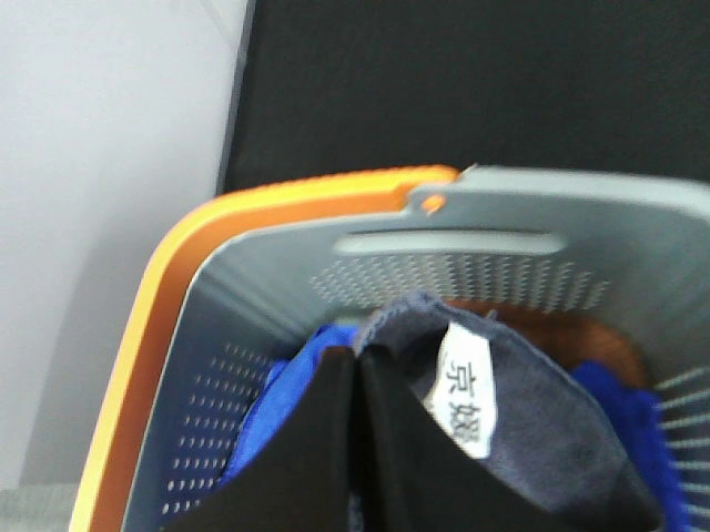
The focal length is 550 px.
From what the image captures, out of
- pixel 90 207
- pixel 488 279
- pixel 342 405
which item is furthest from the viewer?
pixel 90 207

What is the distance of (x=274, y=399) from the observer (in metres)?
0.34

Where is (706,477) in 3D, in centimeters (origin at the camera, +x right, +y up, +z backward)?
(16.8, -11.2, -26.2)

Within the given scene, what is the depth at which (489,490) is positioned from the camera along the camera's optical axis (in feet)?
0.22

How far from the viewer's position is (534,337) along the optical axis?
36.4cm

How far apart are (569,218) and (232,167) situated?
34.2 centimetres

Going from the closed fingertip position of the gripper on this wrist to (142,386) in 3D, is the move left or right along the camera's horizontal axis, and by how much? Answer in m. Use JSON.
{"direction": "left", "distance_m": 0.098}

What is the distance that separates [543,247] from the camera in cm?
28.5

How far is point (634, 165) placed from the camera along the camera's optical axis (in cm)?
42.1

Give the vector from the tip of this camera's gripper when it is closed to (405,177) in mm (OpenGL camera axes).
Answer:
(25, 62, -137)

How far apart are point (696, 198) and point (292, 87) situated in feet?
1.28

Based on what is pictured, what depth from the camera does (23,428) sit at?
1.266 feet

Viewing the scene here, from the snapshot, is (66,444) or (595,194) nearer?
(595,194)

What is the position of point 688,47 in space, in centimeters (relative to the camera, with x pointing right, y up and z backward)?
(27.0, 15.7, -44.5)

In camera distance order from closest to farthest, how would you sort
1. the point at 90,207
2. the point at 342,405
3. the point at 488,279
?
the point at 342,405
the point at 488,279
the point at 90,207

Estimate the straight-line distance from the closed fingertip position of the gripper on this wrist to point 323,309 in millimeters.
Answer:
261

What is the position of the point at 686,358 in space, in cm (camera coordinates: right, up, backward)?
(16.6, -5.8, -27.6)

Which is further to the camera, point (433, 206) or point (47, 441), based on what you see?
point (47, 441)

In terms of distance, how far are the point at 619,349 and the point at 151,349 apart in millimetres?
270

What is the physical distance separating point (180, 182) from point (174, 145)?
0.04 metres

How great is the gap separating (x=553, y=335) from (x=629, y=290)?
0.07 m

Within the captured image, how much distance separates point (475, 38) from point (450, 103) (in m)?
0.07

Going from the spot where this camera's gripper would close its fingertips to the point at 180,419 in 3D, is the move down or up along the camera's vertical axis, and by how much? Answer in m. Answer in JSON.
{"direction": "down", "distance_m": 0.061}

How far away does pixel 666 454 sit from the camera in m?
0.29

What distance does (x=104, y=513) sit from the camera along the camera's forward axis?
234 mm

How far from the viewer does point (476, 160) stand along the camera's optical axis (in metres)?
0.46
